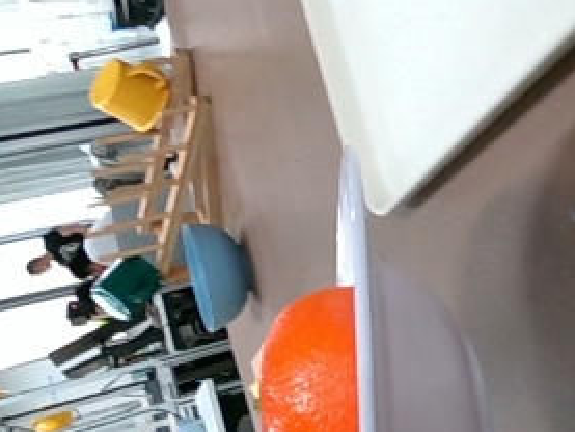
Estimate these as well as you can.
### Range to the point at column 212, row 38?
34.5in

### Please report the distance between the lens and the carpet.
I can't find the carpet in this picture.

### does the point at column 185, row 75 exceed 70in in distance from the camera
no

